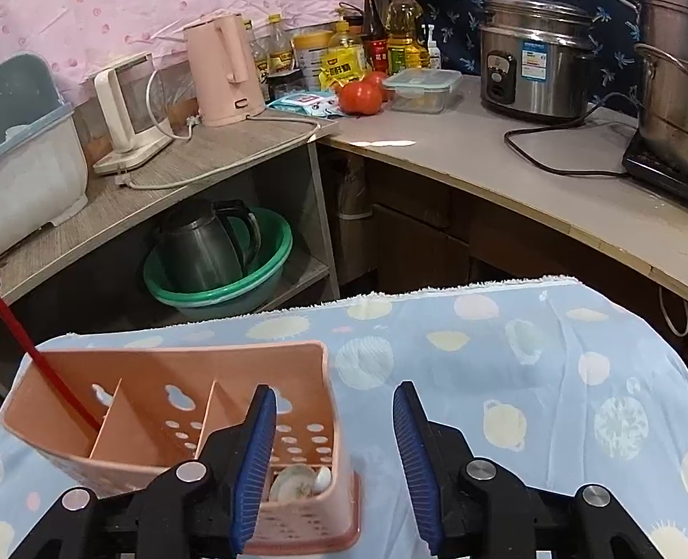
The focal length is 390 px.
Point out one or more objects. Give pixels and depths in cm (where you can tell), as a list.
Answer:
- pink utensil caddy (178,400): 20.7 cm
- blue patterned cloth (521,381): 27.9 cm
- white spoon (299,483)

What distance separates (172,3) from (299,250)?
692 mm

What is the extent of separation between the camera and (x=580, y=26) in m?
0.549

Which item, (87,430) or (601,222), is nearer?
(87,430)

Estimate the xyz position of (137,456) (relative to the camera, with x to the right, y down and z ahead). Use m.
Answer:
(-0.124, 0.105, 0.195)

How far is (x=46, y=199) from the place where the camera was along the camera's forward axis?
50.1 cm

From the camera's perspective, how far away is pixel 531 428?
25.6 centimetres

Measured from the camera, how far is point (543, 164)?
0.551 metres

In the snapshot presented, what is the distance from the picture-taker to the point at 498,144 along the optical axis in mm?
623

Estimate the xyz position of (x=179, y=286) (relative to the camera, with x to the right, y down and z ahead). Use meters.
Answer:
(-0.362, 0.013, 0.818)

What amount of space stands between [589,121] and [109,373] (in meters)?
0.965

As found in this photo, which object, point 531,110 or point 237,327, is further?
point 531,110

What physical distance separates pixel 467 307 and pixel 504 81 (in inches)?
21.59

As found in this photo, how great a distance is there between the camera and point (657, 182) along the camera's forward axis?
45.0 cm

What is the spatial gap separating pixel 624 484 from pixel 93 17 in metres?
1.091

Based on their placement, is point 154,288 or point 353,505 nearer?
point 353,505

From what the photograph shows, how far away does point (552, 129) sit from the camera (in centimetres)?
67.0

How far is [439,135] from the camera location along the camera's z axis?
669mm
